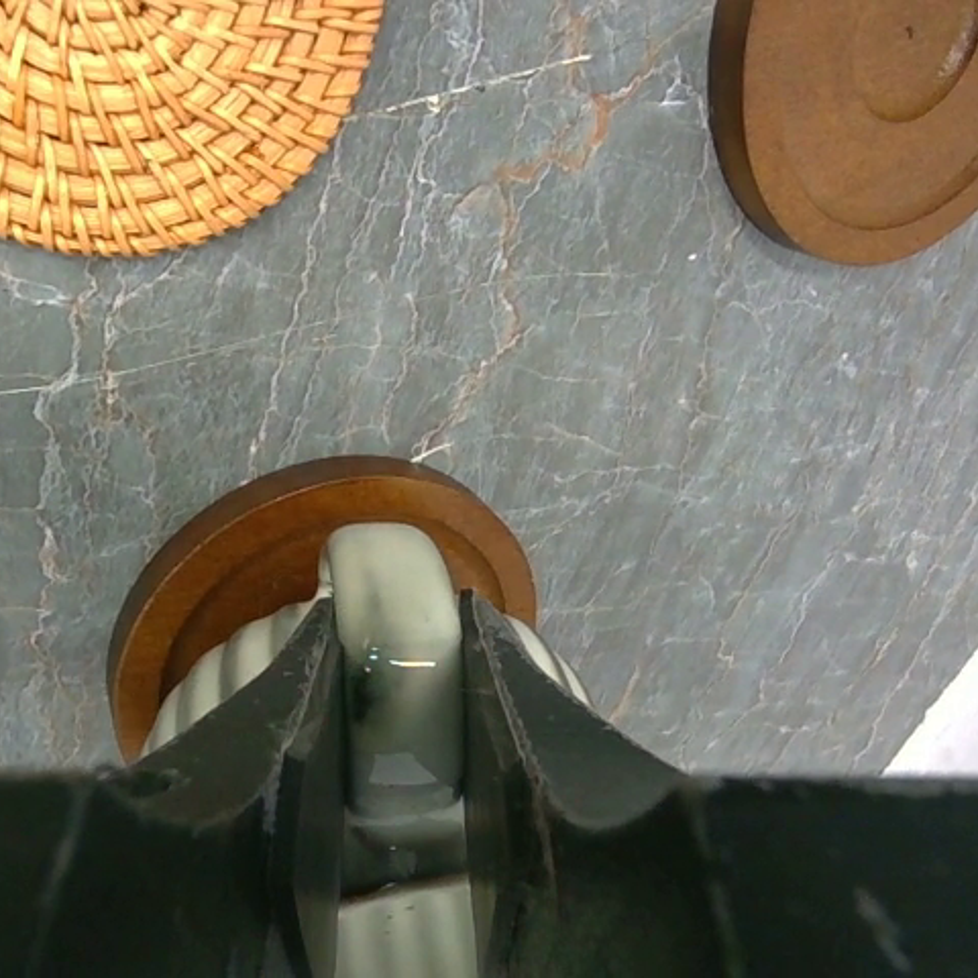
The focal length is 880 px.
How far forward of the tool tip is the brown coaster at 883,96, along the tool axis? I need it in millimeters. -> 124 millimeters forward.
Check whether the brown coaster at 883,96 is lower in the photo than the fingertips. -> No.
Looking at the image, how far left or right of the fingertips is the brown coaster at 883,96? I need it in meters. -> 0.115 meters right.
